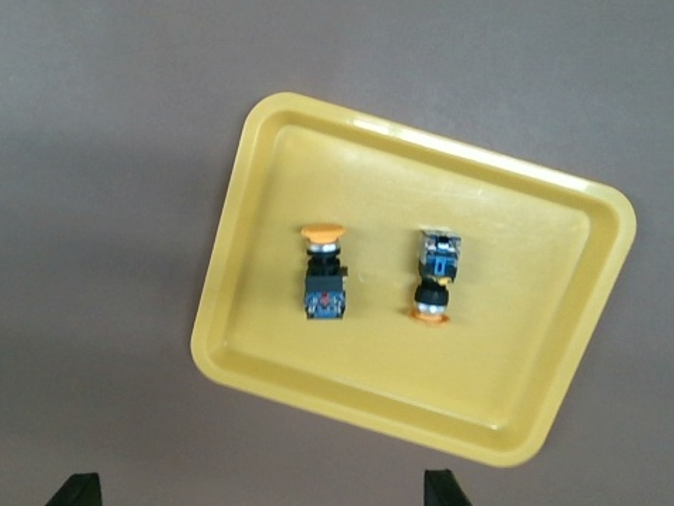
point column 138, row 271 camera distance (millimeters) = 507
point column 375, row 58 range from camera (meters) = 0.469
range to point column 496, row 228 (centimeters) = 49.1
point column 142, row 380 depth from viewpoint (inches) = 20.7
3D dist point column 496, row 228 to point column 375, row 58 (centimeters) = 17.8
